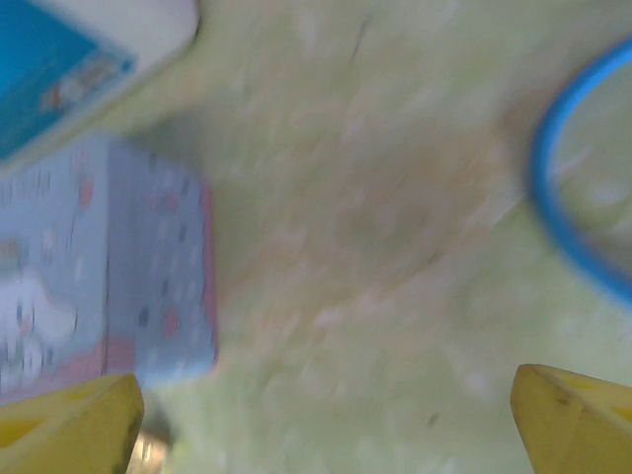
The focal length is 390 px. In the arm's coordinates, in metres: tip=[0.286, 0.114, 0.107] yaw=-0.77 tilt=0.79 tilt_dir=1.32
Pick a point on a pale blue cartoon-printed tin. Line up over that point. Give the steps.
Pale blue cartoon-printed tin: pixel (100, 268)
Spot straight below the gripper: (420, 358)
Gap right in the picture ≈ -0.120 m
Gap up in the picture ≈ 0.042 m
Picture right, in the arm's axes = (cos(yaw), sin(yaw)) = (cos(-0.77), sin(-0.77)) = (0.718, -0.696)
Picture up, in the arm's axes = (-sin(yaw), cos(yaw)) = (0.696, 0.718)
Move = gap right × picture right + gap up × picture up = -0.120 × (0.718, -0.696) + 0.042 × (0.696, 0.718) = (-0.057, 0.114) m
Goal = tip + move = (0.286, 0.114) + (-0.057, 0.114) = (0.229, 0.228) m
Length of the move = √((-0.057)² + 0.114²) = 0.127 m
Lined up before moving (within 0.02 m)? 0.127 ≥ 0.02, so no
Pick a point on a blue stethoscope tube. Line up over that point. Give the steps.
Blue stethoscope tube: pixel (544, 199)
Spot straight below the gripper: (420, 358)
Gap right in the picture ≈ 0.058 m
Gap up in the picture ≈ 0.065 m
Picture right, in the arm's axes = (cos(yaw), sin(yaw)) = (cos(-0.77), sin(-0.77)) = (0.718, -0.696)
Picture up, in the arm's axes = (-sin(yaw), cos(yaw)) = (0.696, 0.718)
Move = gap right × picture right + gap up × picture up = 0.058 × (0.718, -0.696) + 0.065 × (0.696, 0.718) = (0.087, 0.006) m
Goal = tip + move = (0.286, 0.114) + (0.087, 0.006) = (0.373, 0.120) m
Length of the move = √(0.087² + 0.006²) = 0.087 m
Lined up before moving (within 0.02 m)? 0.087 ≥ 0.02, so no
